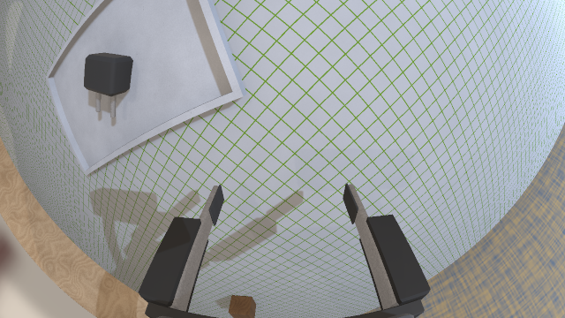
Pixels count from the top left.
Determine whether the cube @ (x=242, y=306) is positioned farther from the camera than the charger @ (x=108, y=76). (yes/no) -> Yes
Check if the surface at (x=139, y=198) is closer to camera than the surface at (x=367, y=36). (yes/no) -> No
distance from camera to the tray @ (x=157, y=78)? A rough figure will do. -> 109 mm
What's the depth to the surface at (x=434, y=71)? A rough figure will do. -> 103 mm
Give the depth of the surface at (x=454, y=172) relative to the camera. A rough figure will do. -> 138 mm
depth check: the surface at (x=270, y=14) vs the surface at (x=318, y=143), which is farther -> The surface at (x=318, y=143)
